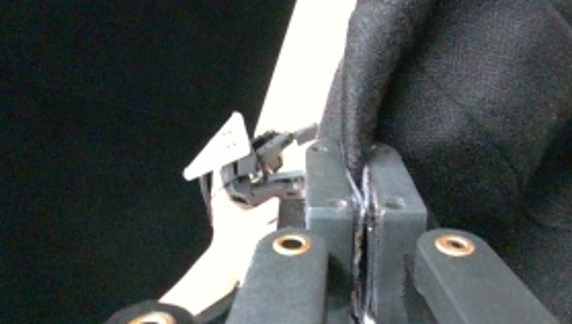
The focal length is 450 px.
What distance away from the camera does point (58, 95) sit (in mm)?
1184

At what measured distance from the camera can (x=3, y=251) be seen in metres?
1.26

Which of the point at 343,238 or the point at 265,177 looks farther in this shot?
the point at 265,177

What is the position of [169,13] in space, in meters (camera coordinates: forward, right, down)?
(1.259, -0.328, -0.420)

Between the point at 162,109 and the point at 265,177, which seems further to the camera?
the point at 162,109

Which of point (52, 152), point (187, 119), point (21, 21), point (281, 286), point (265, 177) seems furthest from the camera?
point (187, 119)

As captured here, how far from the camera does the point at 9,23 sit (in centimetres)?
107.0

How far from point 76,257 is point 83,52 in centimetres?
61.3

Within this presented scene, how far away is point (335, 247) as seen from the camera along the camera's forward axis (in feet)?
0.28

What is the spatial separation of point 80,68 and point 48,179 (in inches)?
12.54

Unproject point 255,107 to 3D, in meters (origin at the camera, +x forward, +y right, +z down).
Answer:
(1.515, -0.102, -0.185)

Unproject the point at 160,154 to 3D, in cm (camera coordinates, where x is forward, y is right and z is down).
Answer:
(140.0, -38.4, -2.3)

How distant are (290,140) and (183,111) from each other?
90.9 cm

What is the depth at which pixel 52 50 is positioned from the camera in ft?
3.73

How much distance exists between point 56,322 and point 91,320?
0.10 metres

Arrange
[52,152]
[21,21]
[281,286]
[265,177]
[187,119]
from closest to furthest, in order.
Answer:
[281,286]
[265,177]
[21,21]
[52,152]
[187,119]

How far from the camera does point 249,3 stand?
1371 mm

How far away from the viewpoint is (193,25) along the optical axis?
1307 millimetres

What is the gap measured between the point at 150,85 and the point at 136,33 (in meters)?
0.15

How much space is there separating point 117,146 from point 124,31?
0.33m

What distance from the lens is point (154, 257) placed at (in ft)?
5.00

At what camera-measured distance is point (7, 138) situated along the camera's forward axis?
3.797 feet

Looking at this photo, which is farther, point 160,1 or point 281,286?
point 160,1
